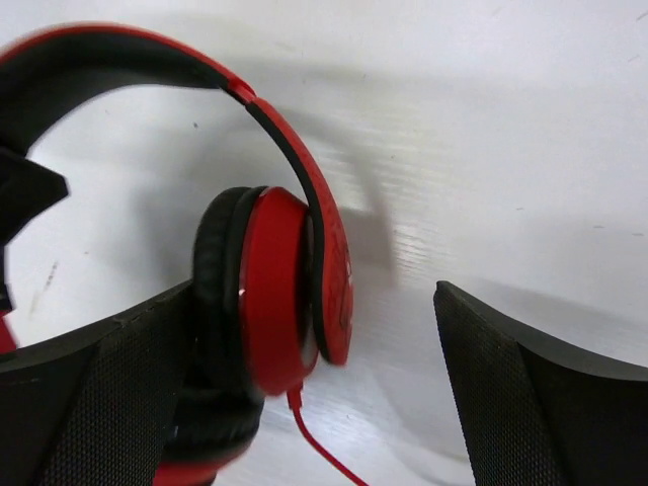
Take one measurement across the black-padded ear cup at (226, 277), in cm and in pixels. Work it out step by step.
Physical size ≈ 7.3 cm
Edge pixels: (222, 388), (230, 189)
Size in the image = √((230 − 222)² + (388 − 189)²) = 199 px
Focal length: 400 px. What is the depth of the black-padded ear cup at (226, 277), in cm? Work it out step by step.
Depth = focal length × physical size ÷ size in the image = 400 × 7.3 ÷ 199 = 14.7 cm
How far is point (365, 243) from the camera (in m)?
0.230
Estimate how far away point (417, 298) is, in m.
0.221
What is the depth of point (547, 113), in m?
0.206
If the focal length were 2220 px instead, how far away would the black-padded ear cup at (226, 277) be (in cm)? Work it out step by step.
Depth = focal length × physical size ÷ size in the image = 2220 × 7.3 ÷ 199 = 81.4 cm
